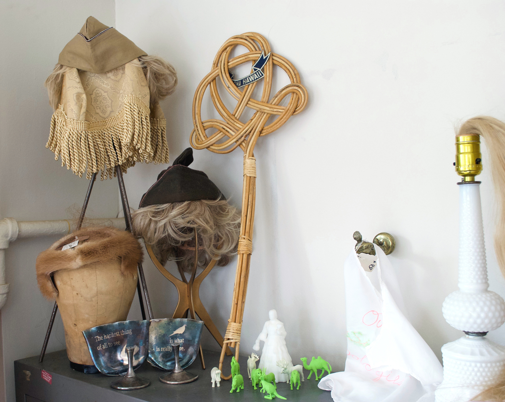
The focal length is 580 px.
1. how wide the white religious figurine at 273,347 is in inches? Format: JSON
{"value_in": 2.5}
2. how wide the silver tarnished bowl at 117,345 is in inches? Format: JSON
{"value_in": 4.9}
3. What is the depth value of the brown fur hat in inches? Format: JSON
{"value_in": 45.5}
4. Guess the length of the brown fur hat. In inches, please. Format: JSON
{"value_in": 8.4}
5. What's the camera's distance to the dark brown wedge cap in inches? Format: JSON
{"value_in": 47.8}
